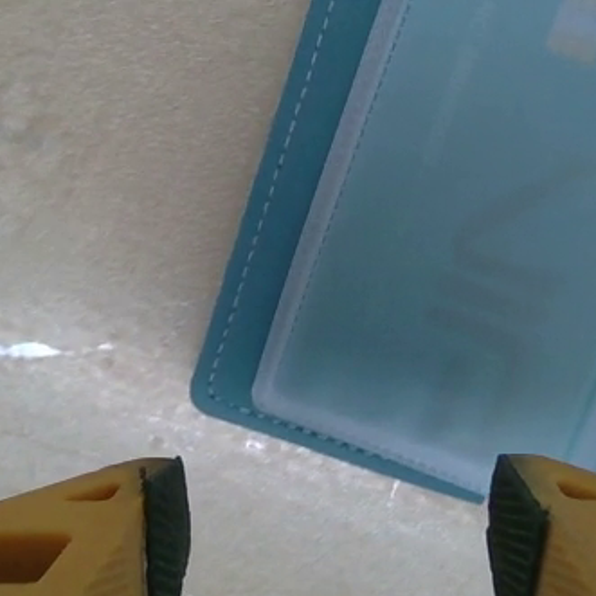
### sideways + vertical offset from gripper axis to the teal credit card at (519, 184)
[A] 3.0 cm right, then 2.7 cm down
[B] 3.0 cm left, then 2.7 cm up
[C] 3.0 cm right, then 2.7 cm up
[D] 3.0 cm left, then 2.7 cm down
C

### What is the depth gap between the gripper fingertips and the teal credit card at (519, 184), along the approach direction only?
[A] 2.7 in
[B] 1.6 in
B

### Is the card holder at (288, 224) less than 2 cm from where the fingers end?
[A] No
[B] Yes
A

